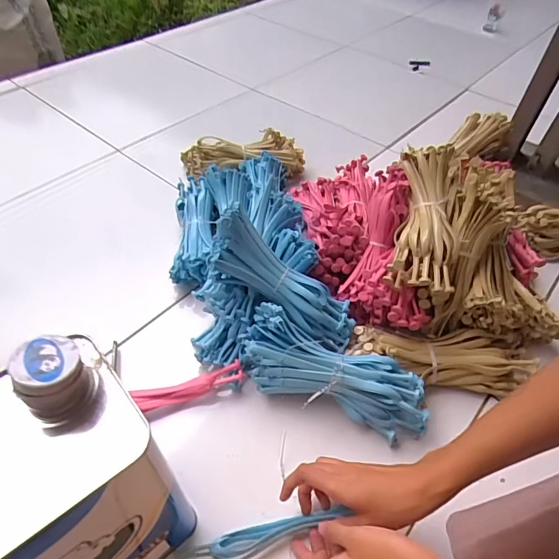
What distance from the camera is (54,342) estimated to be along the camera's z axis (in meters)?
0.26

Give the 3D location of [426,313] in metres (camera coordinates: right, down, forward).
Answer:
(0.182, 0.042, 0.522)

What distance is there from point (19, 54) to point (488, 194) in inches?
51.87

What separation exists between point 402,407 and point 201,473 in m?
0.23

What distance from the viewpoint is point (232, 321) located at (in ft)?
1.69

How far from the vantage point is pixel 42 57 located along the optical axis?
49.09 inches

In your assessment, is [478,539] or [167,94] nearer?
[478,539]

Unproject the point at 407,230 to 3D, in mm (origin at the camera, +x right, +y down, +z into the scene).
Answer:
(156, -60, 514)

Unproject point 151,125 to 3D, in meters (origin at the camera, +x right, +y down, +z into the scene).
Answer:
(-0.460, -0.552, 1.515)

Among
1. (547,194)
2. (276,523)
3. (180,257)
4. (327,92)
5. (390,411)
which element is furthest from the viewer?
(327,92)

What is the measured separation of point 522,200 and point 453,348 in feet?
1.19

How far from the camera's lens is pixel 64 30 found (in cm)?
164.2

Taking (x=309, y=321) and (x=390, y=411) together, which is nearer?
(x=390, y=411)

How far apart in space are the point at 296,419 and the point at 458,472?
0.673 ft

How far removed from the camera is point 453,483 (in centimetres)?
34.8

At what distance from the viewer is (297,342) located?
48.7cm

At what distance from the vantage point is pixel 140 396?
0.49 meters

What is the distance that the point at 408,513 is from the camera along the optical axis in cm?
35.6

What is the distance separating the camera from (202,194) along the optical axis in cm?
68.2

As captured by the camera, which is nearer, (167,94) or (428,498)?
(428,498)

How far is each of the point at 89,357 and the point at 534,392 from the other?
332mm

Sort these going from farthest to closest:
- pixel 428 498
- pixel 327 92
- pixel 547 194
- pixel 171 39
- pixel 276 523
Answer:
pixel 171 39
pixel 327 92
pixel 547 194
pixel 276 523
pixel 428 498

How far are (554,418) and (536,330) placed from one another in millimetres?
260
